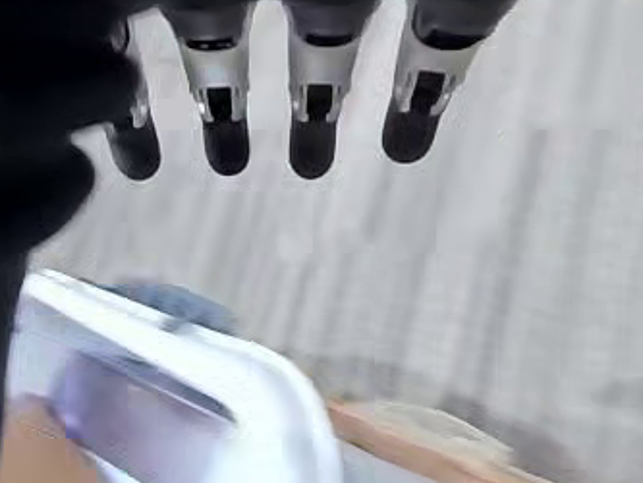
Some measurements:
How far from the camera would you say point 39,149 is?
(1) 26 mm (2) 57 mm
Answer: 2
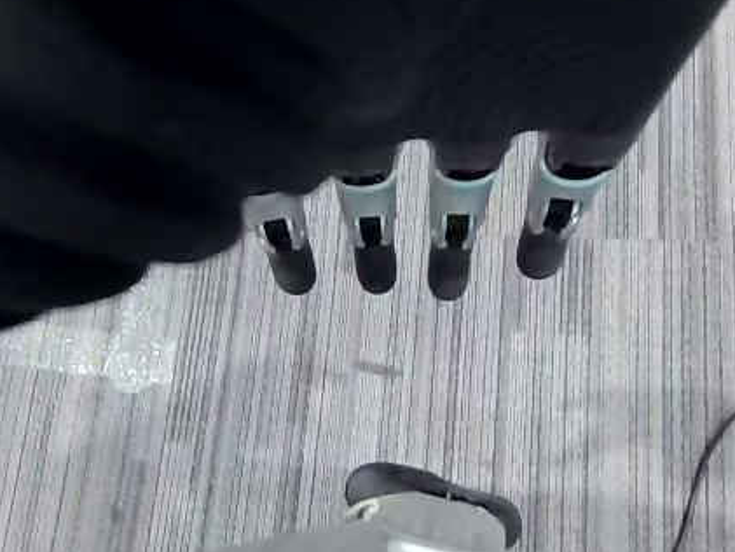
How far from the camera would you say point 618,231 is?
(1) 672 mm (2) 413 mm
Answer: 1
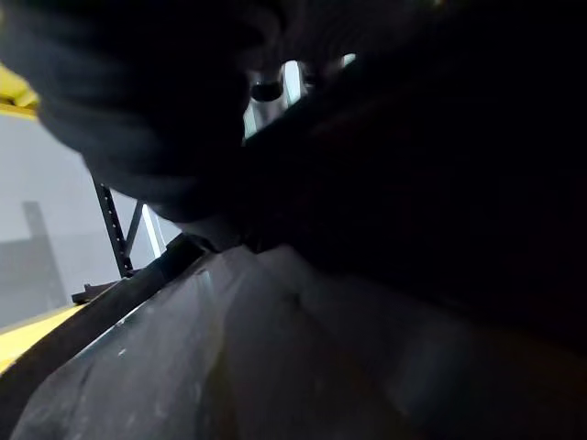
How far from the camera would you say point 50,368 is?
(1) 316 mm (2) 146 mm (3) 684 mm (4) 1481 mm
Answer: 2
